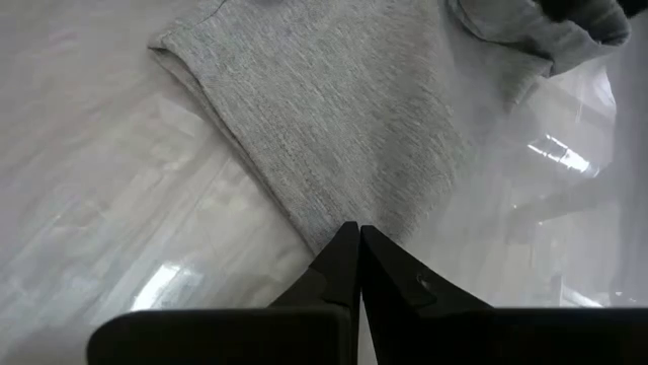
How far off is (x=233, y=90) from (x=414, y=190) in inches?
2.72

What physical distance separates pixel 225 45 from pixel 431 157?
0.264 ft

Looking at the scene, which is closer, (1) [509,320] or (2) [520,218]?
(1) [509,320]

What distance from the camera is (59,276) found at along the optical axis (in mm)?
80

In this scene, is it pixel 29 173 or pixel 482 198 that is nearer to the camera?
pixel 29 173

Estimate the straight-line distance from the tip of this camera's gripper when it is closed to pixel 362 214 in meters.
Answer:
0.010

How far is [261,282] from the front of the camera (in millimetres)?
97

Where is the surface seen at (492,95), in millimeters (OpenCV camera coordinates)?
(70, -38, 138)

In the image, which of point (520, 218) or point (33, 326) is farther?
point (520, 218)

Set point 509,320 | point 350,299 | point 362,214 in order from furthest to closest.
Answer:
point 362,214, point 350,299, point 509,320

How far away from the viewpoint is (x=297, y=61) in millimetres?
115

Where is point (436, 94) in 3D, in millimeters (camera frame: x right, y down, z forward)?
(41, -34, 123)

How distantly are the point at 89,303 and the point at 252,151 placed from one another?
5.8cm

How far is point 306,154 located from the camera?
10.8 centimetres

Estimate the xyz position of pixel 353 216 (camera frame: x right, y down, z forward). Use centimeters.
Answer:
(0.9, 1.0, 11.1)

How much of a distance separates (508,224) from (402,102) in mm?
61

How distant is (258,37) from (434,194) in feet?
0.270

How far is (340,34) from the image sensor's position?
0.401 ft

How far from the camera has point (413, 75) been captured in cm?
12.4

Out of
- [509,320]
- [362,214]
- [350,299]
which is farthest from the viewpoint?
[362,214]

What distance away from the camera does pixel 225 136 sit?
0.341ft

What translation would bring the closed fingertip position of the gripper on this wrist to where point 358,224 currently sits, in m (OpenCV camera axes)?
(0.001, -0.006, 0.002)

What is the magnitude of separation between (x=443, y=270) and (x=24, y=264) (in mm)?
121

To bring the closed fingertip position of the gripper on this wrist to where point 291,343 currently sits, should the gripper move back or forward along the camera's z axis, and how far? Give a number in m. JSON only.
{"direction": "back", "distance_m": 0.073}

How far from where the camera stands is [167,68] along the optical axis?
0.335 feet

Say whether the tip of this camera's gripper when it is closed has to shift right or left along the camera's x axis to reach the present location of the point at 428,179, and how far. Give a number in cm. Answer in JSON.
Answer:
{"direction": "right", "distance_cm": 2.5}

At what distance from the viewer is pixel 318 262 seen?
78mm
